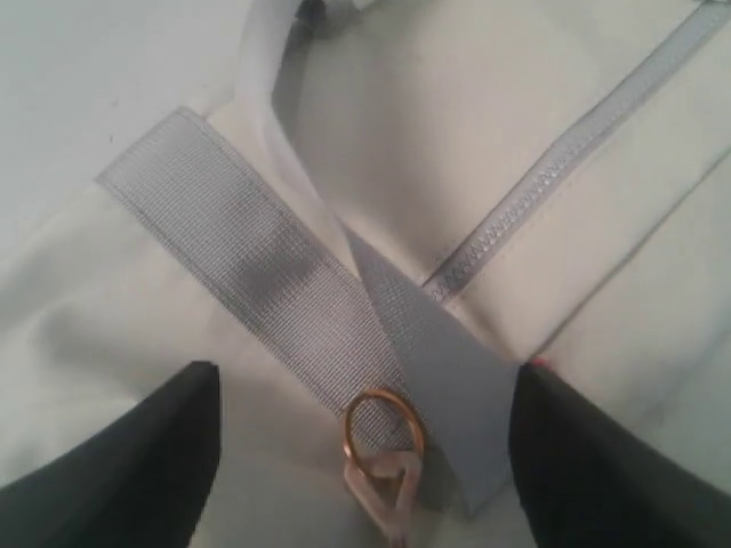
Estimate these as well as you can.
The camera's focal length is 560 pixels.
10 inches — is the point at (137, 94) closer than that to the camera? Yes or no?
Yes
How far is the point at (499, 18) from me, looking through this camera, in inches?
9.6 inches
Which of the point at (50, 231) and the point at (615, 427) is the camera farther from?
The point at (50, 231)
